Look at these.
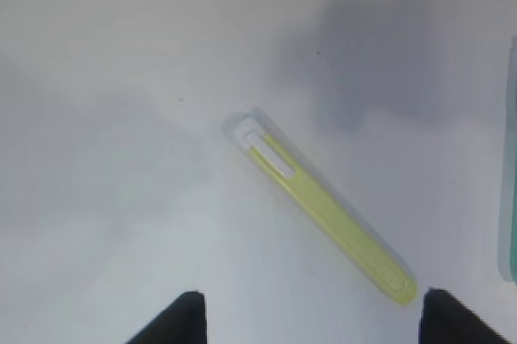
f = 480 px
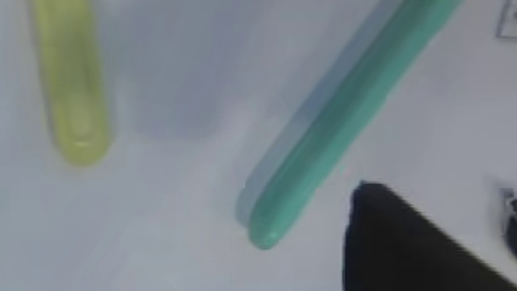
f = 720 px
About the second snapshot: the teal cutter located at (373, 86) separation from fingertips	119 millimeters
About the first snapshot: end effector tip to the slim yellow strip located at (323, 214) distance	129 millimeters
